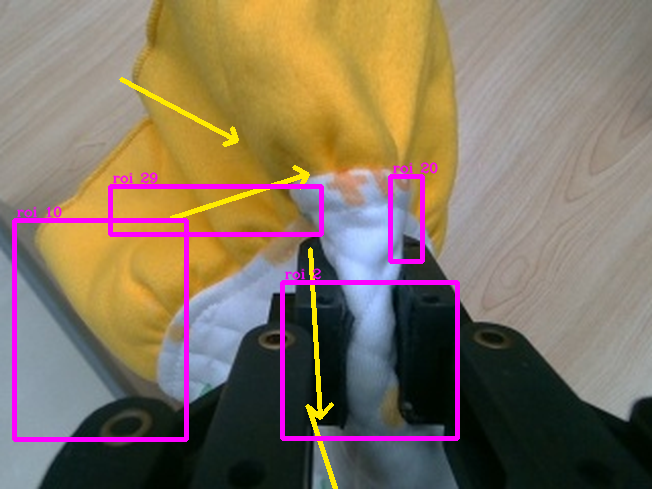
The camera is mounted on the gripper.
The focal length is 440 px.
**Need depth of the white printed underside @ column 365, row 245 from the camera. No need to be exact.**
Roughly 3 in.

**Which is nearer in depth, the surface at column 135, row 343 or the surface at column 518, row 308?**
The surface at column 135, row 343.

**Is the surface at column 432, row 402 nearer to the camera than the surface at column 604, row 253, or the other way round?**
The surface at column 432, row 402.

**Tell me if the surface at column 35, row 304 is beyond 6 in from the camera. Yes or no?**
Yes.

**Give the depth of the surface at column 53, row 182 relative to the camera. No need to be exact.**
Roughly 12 in.

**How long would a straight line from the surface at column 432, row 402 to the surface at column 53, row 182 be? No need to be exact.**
Roughly 13 in.

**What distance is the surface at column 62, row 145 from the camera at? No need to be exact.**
Roughly 13 in.

